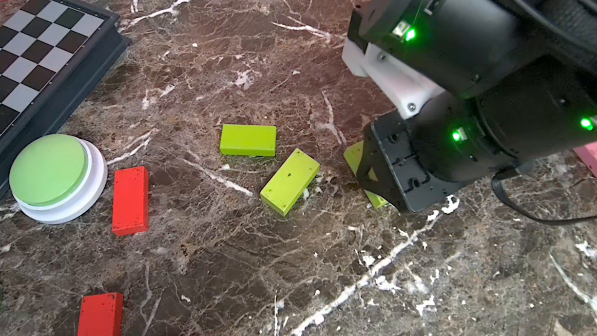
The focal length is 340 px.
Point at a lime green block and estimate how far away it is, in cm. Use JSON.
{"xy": [295, 174], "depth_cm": 34.1}
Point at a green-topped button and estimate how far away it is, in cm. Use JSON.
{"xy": [48, 170], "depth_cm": 32.8}
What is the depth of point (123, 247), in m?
0.328
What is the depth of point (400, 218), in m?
0.333
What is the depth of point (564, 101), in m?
0.145
